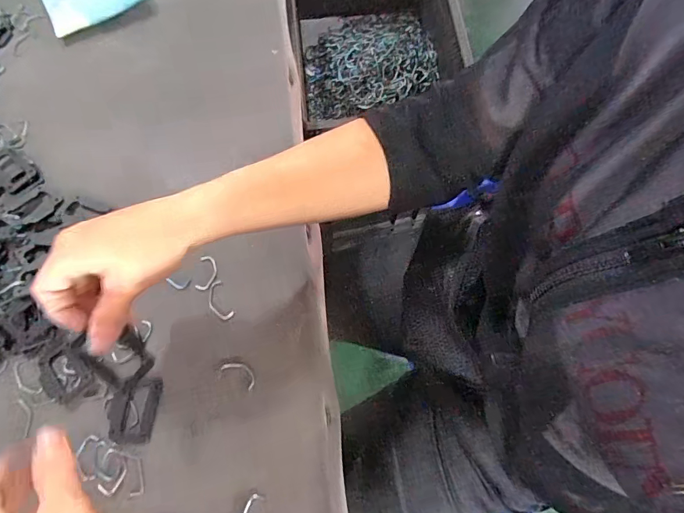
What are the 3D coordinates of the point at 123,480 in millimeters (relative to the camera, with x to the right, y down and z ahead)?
(-176, 181, 330)

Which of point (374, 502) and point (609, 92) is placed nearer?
point (609, 92)

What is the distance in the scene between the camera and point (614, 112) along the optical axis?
203mm

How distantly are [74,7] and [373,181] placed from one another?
45.0 cm

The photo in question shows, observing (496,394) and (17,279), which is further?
(17,279)

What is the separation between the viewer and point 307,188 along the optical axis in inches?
12.05

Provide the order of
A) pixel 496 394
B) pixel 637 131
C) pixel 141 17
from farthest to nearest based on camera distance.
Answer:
1. pixel 141 17
2. pixel 496 394
3. pixel 637 131

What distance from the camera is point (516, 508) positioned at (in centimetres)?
45.7

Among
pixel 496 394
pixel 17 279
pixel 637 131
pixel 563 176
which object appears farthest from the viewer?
pixel 17 279

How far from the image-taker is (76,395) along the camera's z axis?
1.159 feet

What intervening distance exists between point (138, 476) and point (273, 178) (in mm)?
264

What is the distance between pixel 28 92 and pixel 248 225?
1.281 ft

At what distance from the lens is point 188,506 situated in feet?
1.064

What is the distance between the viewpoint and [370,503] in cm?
45.2

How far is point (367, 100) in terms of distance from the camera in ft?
2.096

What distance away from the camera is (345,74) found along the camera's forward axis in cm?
64.8

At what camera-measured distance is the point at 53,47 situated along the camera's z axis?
1.622 feet

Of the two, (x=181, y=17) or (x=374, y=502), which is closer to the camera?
(x=374, y=502)

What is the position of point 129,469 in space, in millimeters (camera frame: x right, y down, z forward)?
(-173, 174, 333)

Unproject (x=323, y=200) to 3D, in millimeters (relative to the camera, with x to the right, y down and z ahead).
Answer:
(-14, -42, 312)

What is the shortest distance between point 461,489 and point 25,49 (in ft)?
2.349

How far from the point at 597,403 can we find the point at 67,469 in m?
0.289

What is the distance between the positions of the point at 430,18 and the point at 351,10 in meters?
0.143
